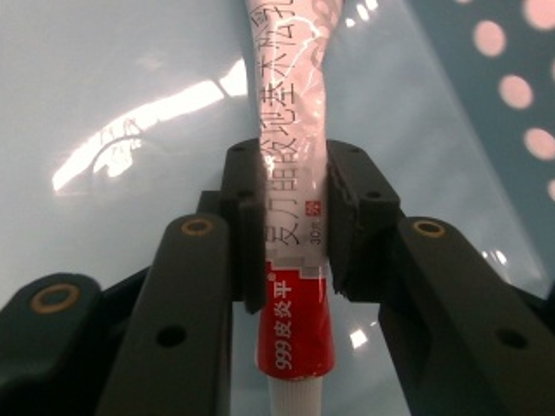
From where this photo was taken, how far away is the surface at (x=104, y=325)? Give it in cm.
6.5cm
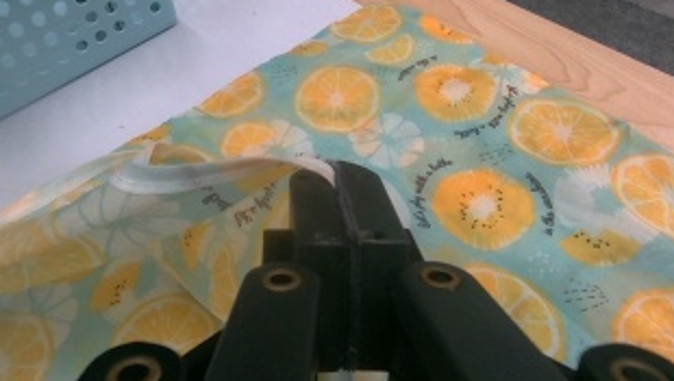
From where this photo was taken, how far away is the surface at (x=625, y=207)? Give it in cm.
23.5cm
